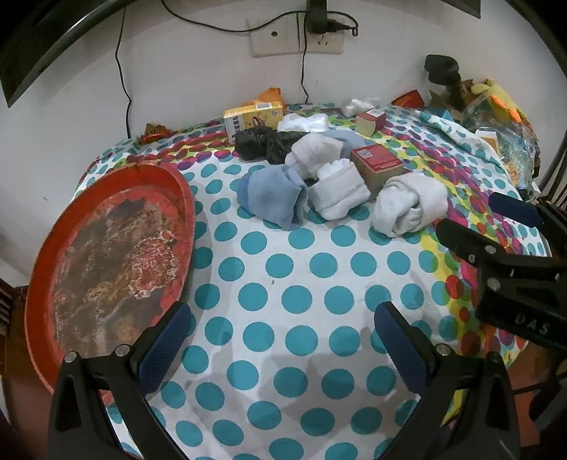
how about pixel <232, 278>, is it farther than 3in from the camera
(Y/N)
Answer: Y.
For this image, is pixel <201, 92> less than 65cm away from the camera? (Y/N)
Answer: Y.
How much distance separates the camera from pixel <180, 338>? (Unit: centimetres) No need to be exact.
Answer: 9cm.
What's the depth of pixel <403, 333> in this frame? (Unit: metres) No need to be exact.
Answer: 0.07m.
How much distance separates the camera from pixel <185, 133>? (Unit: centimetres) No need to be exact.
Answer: 36cm.
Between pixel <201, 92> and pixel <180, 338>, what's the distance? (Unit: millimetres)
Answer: 419mm.
